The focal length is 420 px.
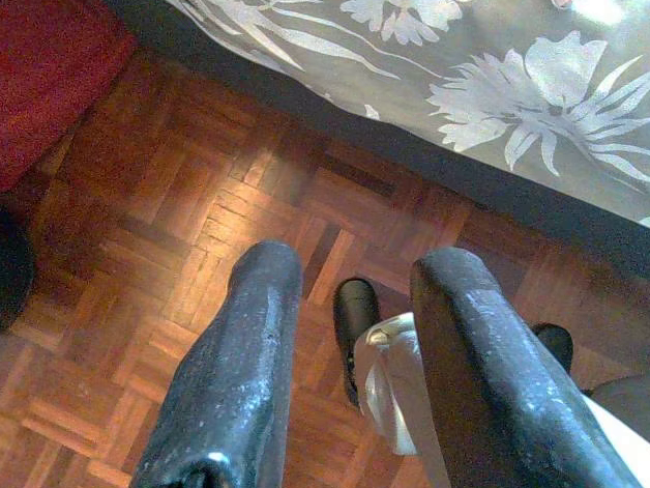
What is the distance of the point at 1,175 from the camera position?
598 mm

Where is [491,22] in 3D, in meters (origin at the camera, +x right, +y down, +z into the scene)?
(0.108, -0.144, 0.270)

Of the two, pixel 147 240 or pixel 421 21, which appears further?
pixel 147 240

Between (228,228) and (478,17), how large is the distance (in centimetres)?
49.3

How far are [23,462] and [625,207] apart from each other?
0.909 metres

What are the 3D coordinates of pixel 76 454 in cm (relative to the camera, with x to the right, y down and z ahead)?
(-40.2, 33.9, 66.4)

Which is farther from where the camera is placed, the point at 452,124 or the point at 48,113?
the point at 48,113

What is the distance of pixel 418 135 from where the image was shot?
42.7cm

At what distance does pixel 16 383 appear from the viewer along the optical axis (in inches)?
26.36

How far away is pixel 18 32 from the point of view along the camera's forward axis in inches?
18.46

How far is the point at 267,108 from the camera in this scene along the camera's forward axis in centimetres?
67.5

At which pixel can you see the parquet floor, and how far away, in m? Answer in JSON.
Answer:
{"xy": [148, 235], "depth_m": 0.674}

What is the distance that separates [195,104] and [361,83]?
393 millimetres

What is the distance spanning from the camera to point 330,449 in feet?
2.198

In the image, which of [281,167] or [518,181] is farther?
[281,167]

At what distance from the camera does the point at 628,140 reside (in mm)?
316

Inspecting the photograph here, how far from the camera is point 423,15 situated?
285mm

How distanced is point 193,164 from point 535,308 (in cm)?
60.2
